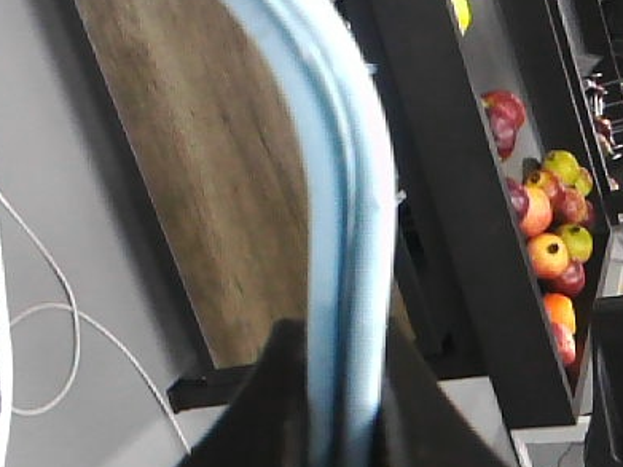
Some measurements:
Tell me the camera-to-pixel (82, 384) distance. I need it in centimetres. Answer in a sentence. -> Along the camera's viewing axis, pixel (82, 384) is 135.2 cm out.
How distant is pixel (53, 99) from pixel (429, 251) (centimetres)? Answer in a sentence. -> The distance of pixel (429, 251) from pixel (53, 99) is about 72.1 cm.
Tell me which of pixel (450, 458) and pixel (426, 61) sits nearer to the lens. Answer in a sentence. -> Looking at pixel (450, 458) and pixel (426, 61), what sits nearer the lens is pixel (450, 458).
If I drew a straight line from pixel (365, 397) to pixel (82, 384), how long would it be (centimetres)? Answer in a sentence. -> The 3D distance between pixel (365, 397) and pixel (82, 384) comes to 133.0 cm.
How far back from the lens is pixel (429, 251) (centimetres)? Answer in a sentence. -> From the lens, pixel (429, 251) is about 110.3 cm away.
